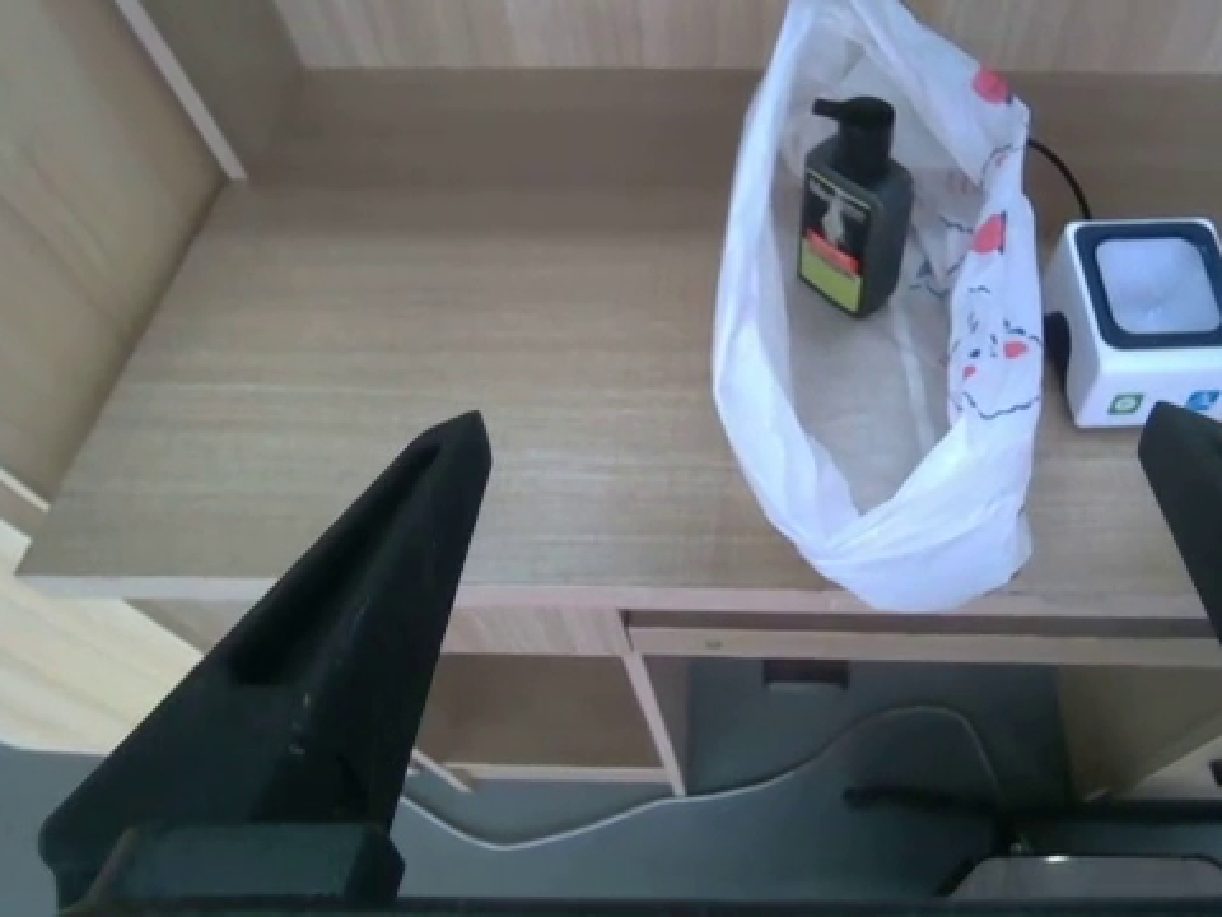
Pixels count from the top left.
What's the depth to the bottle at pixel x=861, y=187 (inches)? about 18.1 in
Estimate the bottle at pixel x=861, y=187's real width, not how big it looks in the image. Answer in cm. about 6.2 cm
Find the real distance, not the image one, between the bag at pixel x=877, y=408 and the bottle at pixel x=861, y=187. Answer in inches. about 4.9 in
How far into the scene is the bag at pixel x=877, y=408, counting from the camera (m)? about 0.496 m
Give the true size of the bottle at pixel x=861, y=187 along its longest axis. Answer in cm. about 12.7 cm
